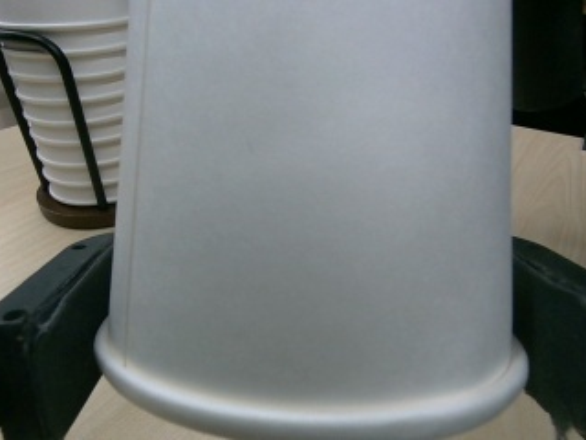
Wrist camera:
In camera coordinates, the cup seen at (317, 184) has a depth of 2 in.
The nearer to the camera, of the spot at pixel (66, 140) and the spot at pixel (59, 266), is the spot at pixel (59, 266).
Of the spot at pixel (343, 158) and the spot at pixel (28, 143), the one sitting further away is the spot at pixel (28, 143).
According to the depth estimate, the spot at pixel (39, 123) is 10 in from the camera.
